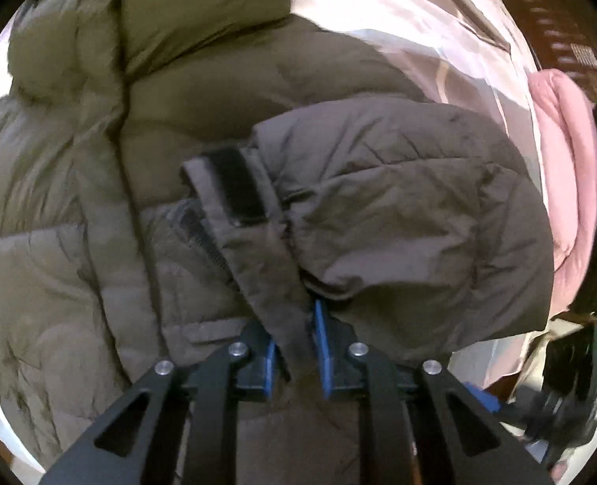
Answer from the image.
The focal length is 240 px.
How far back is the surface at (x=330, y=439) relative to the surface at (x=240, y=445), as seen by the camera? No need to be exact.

0.02 m.

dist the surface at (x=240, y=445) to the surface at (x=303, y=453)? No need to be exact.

0.05 m.

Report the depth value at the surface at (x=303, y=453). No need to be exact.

0.14 m.

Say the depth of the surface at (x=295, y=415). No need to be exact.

0.14 m.

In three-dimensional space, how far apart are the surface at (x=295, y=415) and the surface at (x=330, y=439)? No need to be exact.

0.04 m.

